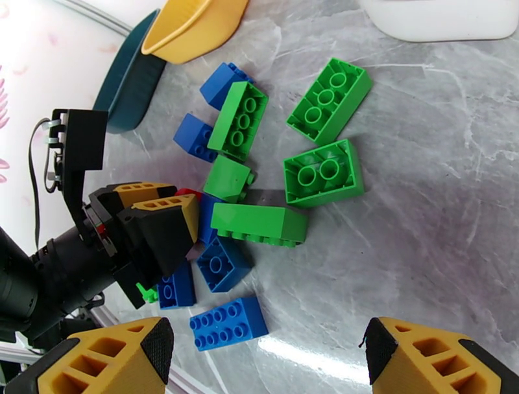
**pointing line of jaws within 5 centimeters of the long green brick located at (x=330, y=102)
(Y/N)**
N

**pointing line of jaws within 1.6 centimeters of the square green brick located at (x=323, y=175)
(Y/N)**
N

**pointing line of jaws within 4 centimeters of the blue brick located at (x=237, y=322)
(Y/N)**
N

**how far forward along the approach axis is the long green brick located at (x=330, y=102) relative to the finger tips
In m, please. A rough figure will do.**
0.13 meters

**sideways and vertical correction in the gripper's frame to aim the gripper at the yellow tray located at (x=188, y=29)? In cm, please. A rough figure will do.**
left 9 centimeters, up 14 centimeters

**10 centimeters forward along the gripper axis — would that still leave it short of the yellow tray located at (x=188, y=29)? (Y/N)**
Y

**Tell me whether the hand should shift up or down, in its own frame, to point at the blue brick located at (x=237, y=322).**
down

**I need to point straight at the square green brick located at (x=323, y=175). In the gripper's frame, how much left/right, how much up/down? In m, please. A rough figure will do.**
right 0.03 meters, up 0.02 meters

